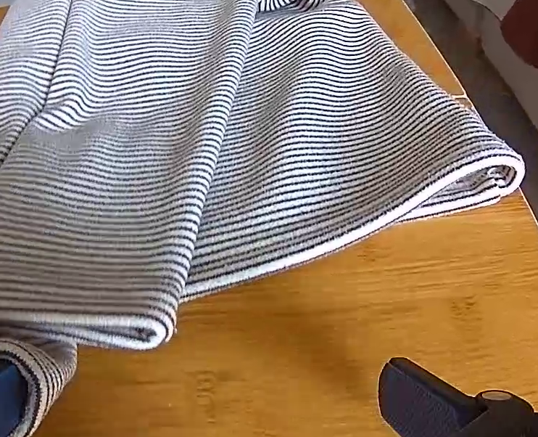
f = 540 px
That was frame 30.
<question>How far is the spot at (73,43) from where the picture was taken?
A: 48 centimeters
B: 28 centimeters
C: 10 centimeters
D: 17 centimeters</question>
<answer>B</answer>
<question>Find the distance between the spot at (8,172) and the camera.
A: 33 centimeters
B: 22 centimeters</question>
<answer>B</answer>
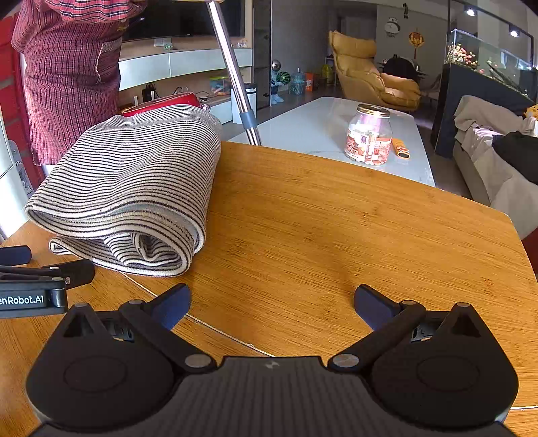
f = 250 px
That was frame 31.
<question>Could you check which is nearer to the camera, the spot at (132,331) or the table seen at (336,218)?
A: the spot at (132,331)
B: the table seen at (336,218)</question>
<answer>A</answer>
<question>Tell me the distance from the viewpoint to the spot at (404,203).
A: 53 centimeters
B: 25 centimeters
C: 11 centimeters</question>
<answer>B</answer>
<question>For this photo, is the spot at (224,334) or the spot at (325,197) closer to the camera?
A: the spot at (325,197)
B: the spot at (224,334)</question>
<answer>B</answer>
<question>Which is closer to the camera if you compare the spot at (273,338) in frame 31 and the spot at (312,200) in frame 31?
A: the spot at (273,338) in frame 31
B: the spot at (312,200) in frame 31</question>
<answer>A</answer>
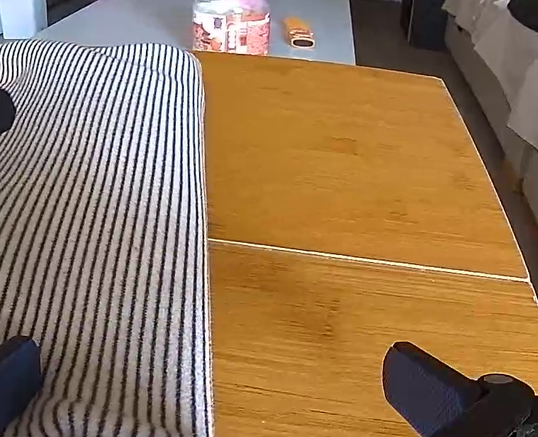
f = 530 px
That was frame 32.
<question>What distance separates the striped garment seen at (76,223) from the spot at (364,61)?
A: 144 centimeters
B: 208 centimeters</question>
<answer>B</answer>
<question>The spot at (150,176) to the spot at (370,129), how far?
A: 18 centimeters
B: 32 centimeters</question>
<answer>A</answer>
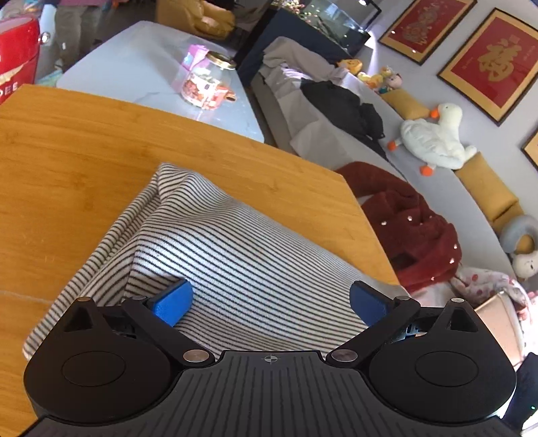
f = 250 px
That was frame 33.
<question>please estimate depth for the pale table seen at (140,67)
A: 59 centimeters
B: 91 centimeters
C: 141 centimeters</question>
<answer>A</answer>
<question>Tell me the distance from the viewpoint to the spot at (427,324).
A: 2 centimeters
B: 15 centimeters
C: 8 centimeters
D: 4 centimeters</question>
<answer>C</answer>
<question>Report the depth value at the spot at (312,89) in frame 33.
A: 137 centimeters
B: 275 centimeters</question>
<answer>A</answer>
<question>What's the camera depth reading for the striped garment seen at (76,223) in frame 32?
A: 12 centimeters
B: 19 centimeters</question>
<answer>B</answer>
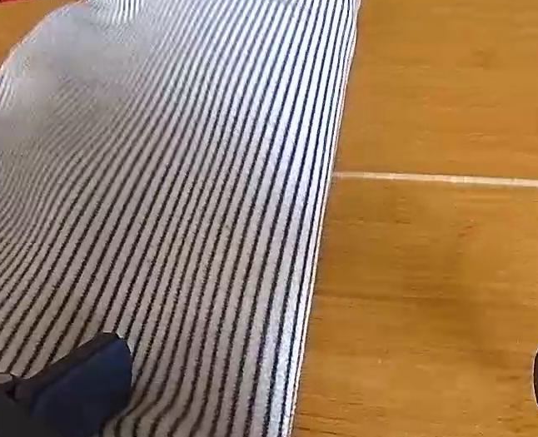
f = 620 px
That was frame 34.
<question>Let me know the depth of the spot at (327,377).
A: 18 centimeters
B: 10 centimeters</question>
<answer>A</answer>
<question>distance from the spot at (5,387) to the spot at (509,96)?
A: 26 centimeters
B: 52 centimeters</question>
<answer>A</answer>
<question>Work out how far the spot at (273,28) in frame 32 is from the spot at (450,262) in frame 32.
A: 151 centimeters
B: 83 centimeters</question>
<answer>B</answer>
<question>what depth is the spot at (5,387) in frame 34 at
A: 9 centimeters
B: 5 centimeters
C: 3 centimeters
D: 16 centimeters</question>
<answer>A</answer>
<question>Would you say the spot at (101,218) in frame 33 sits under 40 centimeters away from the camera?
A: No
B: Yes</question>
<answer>B</answer>
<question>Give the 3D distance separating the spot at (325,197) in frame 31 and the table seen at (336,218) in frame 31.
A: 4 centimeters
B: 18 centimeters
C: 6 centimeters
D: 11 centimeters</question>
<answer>A</answer>
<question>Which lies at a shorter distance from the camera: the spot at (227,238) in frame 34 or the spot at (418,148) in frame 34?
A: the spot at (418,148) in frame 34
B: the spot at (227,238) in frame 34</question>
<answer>B</answer>
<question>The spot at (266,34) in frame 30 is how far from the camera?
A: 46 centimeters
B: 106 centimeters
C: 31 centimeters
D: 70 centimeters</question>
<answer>C</answer>
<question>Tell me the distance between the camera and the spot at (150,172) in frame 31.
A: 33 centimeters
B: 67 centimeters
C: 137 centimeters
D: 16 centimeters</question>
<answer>D</answer>
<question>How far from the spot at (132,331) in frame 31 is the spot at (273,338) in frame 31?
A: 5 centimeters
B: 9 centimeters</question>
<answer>B</answer>
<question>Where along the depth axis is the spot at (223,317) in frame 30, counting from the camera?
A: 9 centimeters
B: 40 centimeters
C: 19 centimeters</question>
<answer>C</answer>
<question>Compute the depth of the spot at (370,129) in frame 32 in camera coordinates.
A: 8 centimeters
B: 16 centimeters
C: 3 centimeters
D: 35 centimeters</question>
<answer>D</answer>
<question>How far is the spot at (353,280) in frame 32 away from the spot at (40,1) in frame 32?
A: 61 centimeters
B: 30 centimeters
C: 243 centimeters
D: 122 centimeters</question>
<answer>C</answer>
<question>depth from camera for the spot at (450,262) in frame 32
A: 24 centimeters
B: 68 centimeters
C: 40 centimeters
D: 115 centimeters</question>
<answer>A</answer>
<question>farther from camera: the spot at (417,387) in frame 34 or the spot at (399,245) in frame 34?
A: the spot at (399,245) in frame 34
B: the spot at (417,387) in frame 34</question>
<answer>A</answer>
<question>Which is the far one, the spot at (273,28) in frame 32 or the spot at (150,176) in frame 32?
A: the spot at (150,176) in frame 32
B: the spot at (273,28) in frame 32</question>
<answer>B</answer>
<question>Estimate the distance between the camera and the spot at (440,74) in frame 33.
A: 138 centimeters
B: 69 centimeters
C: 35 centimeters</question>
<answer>A</answer>
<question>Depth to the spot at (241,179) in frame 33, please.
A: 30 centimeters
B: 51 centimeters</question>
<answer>A</answer>
